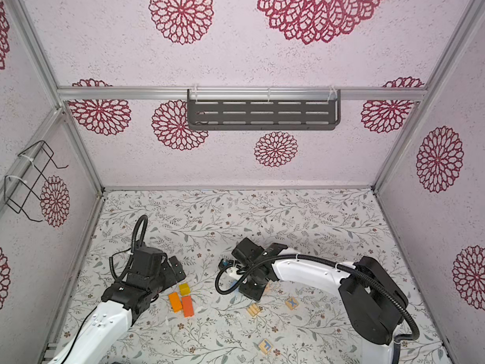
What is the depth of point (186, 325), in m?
0.88
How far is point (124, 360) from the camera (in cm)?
81.2
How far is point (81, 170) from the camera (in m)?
1.16
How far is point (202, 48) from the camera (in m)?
0.86
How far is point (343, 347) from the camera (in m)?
0.84
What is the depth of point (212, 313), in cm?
90.3
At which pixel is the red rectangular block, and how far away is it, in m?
(186, 301), 0.921 m
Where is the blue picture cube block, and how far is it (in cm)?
(265, 346), 82.4 cm
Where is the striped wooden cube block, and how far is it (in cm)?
(252, 310), 89.3 cm
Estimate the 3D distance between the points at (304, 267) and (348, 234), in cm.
57.3
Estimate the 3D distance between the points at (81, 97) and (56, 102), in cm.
7.5
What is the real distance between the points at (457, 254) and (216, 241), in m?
0.75
